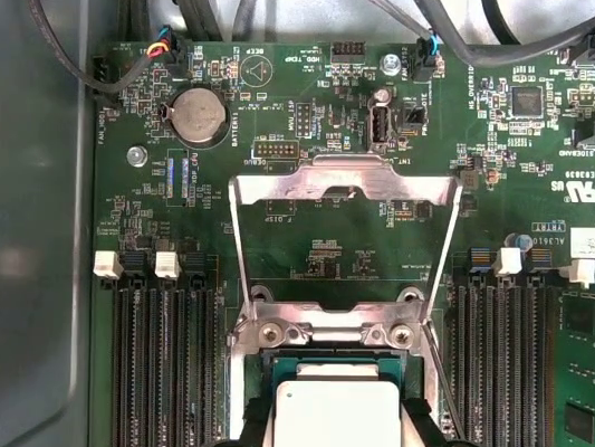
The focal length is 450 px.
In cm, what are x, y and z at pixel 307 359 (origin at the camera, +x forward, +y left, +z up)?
(15.4, -0.4, -4.8)

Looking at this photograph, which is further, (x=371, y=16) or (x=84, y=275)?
(x=371, y=16)

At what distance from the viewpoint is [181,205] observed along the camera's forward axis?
0.166 m

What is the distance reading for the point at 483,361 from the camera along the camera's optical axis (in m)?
0.156

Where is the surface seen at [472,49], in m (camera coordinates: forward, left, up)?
(0.153, -0.060, 0.060)

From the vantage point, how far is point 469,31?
0.179 meters

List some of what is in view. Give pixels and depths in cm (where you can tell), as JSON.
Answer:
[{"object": "cpu cover", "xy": [343, 181]}, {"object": "green memory stick", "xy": [594, 383], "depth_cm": 13.4}]

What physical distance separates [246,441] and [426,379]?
7.3 cm

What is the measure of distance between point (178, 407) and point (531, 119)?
16.9 cm

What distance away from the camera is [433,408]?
0.156 m

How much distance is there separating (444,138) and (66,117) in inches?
5.31

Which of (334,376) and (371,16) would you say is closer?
(334,376)

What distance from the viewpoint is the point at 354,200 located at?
0.165m

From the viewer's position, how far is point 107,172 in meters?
0.168

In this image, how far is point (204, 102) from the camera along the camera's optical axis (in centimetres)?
16.3

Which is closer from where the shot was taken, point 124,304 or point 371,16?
point 124,304

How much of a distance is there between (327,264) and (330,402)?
4.9 cm

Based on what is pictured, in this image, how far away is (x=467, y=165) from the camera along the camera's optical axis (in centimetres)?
16.5
